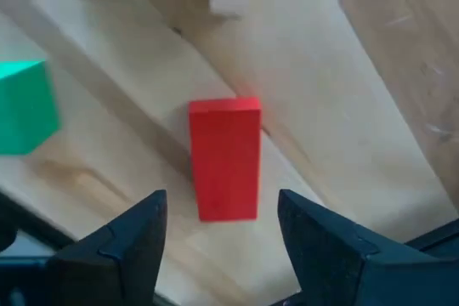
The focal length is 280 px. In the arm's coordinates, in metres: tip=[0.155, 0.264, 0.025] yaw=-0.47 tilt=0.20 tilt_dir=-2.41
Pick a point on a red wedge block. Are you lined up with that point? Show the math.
Red wedge block: pixel (225, 118)
Spot straight below the gripper: (227, 170)
Gap right in the picture ≈ -0.002 m
Gap up in the picture ≈ 0.025 m
Picture right, in the arm's axes = (cos(yaw), sin(yaw)) = (cos(-0.47), sin(-0.47)) = (0.892, -0.453)
Picture up, in the arm's axes = (-sin(yaw), cos(yaw)) = (0.453, 0.892)
Move = gap right × picture right + gap up × picture up = -0.002 × (0.892, -0.453) + 0.025 × (0.453, 0.892) = (0.010, 0.023) m
Goal = tip + move = (0.155, 0.264) + (0.010, 0.023) = (0.165, 0.287) m
Length of the move = √(0.010² + 0.023²) = 0.025 m
Lined up (within 0.02 m)? 0.025 ≥ 0.02, so no
